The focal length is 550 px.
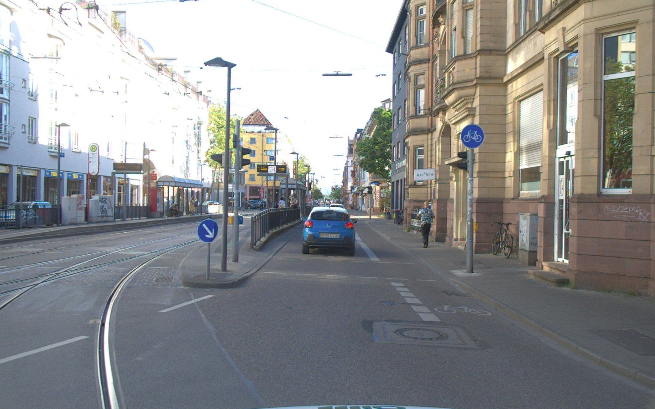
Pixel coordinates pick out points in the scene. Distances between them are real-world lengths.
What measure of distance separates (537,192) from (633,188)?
550 centimetres

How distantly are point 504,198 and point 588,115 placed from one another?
772 cm

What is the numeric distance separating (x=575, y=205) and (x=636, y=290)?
7.33 feet

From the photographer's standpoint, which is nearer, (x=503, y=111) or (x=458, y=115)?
(x=503, y=111)

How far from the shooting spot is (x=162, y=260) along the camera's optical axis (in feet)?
43.3

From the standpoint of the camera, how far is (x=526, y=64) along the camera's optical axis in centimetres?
1622

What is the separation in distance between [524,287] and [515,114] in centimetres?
928

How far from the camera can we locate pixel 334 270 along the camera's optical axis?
12.2m

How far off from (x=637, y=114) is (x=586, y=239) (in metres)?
2.36

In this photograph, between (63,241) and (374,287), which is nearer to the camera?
(374,287)

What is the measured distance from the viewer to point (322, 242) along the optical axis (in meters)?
16.9

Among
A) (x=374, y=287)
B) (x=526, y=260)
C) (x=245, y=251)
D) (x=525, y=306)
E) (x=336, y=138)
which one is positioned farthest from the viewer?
(x=336, y=138)

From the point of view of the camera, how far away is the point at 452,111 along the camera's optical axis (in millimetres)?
22303

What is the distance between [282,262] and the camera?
44.6 ft

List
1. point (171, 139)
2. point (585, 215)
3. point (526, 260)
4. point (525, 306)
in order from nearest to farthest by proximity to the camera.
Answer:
point (525, 306) → point (585, 215) → point (526, 260) → point (171, 139)

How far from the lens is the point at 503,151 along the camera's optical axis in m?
18.3

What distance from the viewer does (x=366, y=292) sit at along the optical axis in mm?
9022

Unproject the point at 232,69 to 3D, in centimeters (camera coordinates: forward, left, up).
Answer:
(1217, 221, 277)

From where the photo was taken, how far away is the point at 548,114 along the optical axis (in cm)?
1535

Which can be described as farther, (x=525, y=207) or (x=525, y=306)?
(x=525, y=207)

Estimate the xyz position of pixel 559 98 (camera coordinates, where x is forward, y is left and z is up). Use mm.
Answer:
(12282, -5047, 2189)

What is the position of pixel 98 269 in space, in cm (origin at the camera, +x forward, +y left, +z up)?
(1118, 475, -132)

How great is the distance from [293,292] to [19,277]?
17.2 feet
